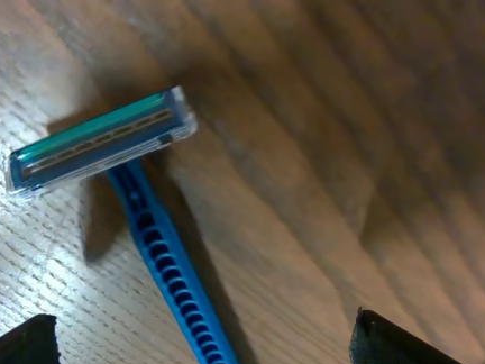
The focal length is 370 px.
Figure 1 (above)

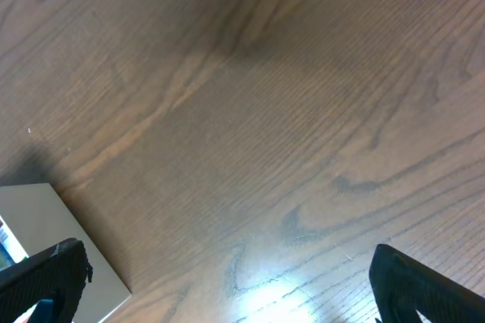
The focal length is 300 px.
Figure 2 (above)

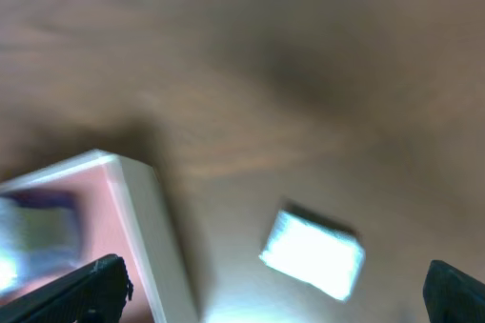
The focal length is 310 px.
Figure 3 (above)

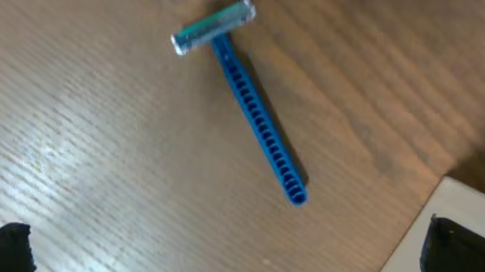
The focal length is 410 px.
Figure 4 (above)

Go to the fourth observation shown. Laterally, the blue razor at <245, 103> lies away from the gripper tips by 1.5 cm right.
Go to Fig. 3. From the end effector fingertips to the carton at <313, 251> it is 25.2 cm.
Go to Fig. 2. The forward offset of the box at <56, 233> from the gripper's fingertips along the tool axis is 20.5 cm.
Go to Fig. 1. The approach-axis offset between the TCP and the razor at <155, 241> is 1.5 cm.
